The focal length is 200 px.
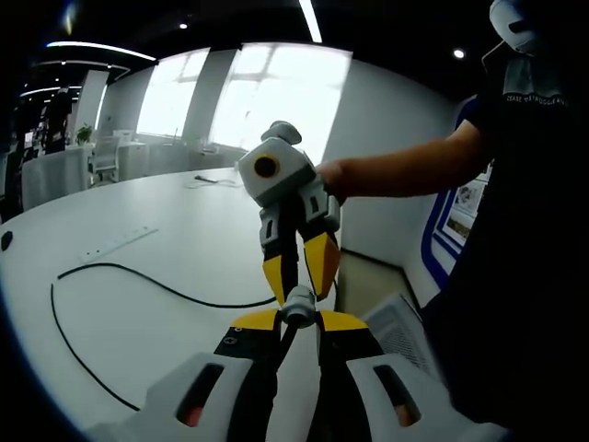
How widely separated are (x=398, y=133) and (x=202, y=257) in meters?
2.409

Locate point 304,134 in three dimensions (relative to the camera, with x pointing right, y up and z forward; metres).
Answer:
(0.082, 1.128, 2.322)

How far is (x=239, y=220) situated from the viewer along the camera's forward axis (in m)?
0.768

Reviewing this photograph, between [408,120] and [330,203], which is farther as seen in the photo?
[408,120]

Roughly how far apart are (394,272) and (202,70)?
4.493 meters

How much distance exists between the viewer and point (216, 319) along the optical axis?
317 mm

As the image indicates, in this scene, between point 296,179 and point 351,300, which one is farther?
point 351,300

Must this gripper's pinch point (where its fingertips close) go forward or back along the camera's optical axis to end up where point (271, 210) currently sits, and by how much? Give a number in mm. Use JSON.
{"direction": "forward", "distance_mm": 110}

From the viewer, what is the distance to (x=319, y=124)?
2.232 meters

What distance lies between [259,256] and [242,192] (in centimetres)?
68.3

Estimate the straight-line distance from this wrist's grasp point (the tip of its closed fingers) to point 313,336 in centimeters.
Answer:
29.0

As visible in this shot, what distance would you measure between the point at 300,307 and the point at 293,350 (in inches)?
10.39

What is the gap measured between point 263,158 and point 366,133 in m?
2.316

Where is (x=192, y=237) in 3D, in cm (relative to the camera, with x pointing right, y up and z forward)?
(-32.9, -4.5, 54.8)

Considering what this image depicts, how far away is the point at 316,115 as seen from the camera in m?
2.207

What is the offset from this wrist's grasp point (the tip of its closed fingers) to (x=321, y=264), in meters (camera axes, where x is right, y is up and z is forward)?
(0.014, 0.027, 0.026)

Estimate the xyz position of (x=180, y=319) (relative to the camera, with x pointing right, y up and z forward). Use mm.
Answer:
(-216, -180, 281)

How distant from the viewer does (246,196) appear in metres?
1.100

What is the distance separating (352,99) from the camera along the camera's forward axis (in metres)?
1.999

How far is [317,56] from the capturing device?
1927mm

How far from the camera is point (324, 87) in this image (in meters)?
2.054

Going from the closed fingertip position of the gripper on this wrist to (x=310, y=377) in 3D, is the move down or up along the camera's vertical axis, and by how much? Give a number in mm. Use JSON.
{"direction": "down", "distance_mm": 204}

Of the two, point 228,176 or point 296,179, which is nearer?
point 296,179

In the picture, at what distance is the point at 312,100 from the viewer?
7.068 feet

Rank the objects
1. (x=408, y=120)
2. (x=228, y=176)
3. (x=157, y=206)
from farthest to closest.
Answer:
(x=408, y=120) → (x=228, y=176) → (x=157, y=206)

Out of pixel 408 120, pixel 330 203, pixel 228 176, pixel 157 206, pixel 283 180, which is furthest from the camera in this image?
pixel 408 120

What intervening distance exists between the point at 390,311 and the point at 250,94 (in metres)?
2.965
